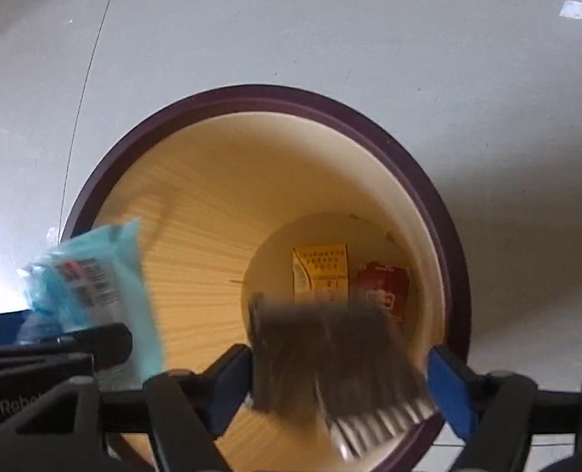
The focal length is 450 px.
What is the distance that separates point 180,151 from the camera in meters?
0.270

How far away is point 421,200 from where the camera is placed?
0.635 feet

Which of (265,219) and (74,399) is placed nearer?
(74,399)

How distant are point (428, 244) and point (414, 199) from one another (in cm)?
2.4

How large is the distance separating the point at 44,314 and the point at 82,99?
526 millimetres

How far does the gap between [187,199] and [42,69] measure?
54.1 centimetres

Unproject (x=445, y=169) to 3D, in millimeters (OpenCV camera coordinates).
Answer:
(157, -70, 437)

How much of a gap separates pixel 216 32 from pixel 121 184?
365 mm

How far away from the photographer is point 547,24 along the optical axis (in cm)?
42.0

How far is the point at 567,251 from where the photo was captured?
39.0cm

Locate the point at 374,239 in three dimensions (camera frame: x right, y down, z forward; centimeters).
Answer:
(8.3, 0.3, 44.0)

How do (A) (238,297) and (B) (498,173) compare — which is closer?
(B) (498,173)

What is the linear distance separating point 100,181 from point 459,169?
1.121ft

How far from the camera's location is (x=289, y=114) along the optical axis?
228 millimetres

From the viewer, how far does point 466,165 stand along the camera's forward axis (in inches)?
16.98

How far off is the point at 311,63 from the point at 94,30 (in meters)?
0.385

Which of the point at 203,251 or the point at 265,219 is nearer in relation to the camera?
the point at 203,251

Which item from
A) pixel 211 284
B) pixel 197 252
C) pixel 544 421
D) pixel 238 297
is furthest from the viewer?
pixel 238 297

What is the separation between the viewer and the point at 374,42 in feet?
1.567

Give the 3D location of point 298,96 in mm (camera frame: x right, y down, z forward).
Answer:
(3, -70, 219)

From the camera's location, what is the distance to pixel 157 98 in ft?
1.815

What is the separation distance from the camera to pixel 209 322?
409 mm

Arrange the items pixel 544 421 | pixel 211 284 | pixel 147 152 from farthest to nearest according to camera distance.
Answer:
1. pixel 211 284
2. pixel 147 152
3. pixel 544 421
